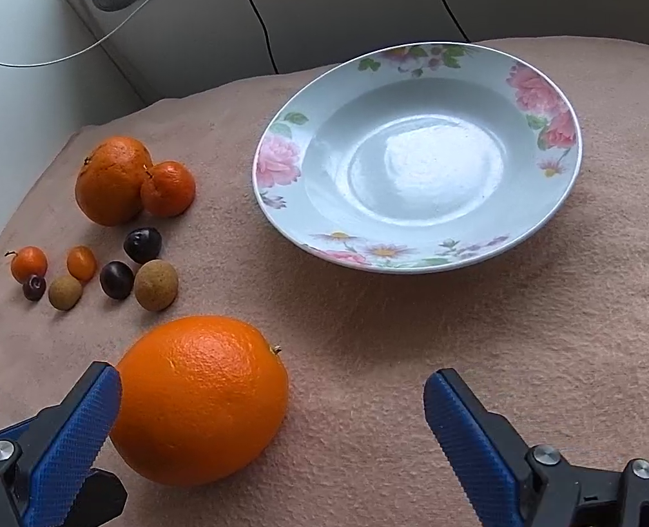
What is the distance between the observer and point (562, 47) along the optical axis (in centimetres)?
24.1

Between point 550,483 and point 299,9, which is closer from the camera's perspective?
point 550,483

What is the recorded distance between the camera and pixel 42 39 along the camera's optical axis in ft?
1.241

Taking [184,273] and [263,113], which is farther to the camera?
[263,113]

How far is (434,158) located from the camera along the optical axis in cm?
21.4

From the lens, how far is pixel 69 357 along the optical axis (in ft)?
0.719

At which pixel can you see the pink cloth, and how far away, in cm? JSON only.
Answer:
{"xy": [396, 498], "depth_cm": 12.7}

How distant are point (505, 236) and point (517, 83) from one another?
11.4cm

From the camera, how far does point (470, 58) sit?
0.713 feet

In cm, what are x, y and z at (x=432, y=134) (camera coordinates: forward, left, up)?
(22.4, -6.6, 7.6)

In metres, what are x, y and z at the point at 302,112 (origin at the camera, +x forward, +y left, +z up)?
(0.242, 0.012, 0.097)

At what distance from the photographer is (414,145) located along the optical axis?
224mm

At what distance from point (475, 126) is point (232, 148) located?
179mm

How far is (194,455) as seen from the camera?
0.388ft

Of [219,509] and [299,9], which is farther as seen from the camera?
[299,9]

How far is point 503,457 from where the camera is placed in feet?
0.230

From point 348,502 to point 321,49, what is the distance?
465 millimetres

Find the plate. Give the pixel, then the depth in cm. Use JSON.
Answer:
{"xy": [418, 156], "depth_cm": 21.8}

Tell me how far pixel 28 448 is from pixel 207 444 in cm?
6.7
